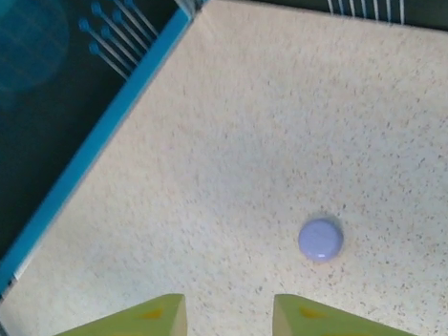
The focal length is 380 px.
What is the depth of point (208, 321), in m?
0.466
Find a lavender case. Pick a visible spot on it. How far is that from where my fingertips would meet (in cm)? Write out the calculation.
Where the fingertips would meet: pixel (229, 311), depth ~ 9.3 cm
Lavender case: pixel (319, 239), depth ~ 42.8 cm
Forward = object depth - fingertip depth = 42.8 - 9.3 = 33.5 cm
Right of the fingertips ~ 10.8 cm
Down from the fingertips ~ 4.1 cm
Total distance = sqrt(forward**2 + right**2 + down**2) = sqrt(33.5**2 + 10.8**2 + 4.1**2) = 35.4 cm
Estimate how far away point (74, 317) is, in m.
0.561
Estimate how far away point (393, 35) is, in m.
0.516
